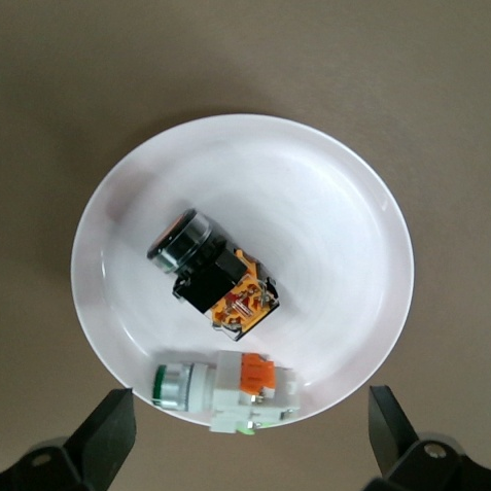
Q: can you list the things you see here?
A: a white plate, two electrical push-button switches, a brownish surface and two black gripper fingers.
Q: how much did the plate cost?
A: i can't tell what the plate cost from a photo.
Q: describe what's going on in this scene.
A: a round white plate sits on a plain brownish surface, seen from above. two push-button style electrical switches lie on it, one with a black and orange body and the other mostly white with an orange part. the dark tips of a gripper show at the bottom corners.
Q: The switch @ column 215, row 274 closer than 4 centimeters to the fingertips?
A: no
